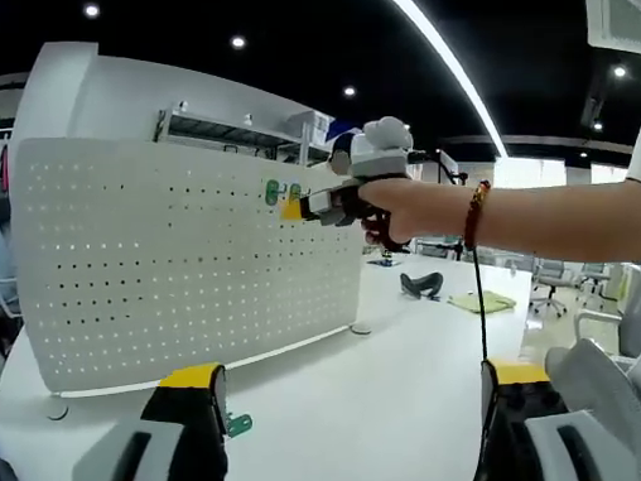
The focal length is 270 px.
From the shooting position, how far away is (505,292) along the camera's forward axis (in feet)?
3.19

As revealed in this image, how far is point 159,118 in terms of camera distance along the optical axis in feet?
7.07

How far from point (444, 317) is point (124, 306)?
0.80 meters

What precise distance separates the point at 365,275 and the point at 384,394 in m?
0.91

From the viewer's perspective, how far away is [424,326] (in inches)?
26.12

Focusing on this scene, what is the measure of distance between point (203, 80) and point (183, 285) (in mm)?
3028

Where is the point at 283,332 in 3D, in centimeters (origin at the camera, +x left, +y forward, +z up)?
(7.8, 51.3, -18.5)

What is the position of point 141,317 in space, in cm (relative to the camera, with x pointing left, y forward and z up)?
(27.0, 32.1, -11.2)

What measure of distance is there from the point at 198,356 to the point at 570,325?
3716mm

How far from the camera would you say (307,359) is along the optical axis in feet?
1.62

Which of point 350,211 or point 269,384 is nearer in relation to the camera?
point 350,211

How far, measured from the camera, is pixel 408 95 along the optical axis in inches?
133.63

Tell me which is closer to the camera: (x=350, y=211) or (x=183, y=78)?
(x=350, y=211)

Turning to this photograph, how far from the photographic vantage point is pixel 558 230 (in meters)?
0.15

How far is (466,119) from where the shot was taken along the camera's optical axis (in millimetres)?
3793

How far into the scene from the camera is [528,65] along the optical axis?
182.7cm

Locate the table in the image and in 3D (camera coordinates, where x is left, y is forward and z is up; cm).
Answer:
[355, 424], at (-4.2, 30.7, -25.8)

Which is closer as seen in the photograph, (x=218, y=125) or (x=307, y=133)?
(x=218, y=125)
